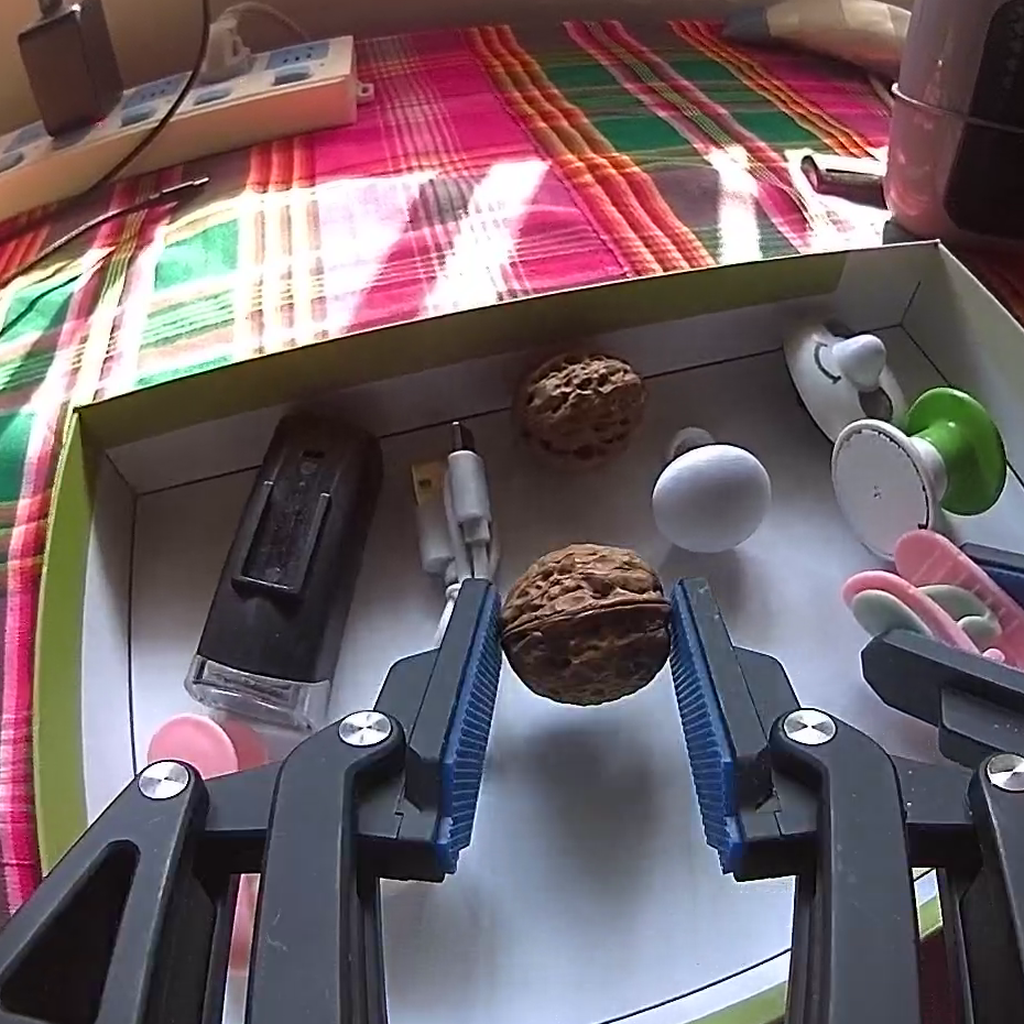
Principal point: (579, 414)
Query: Output the position of the white ball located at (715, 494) relative to the camera: x, y, z in millimeters, axes x right, y down, z forward.
Result: 27, 14, 137
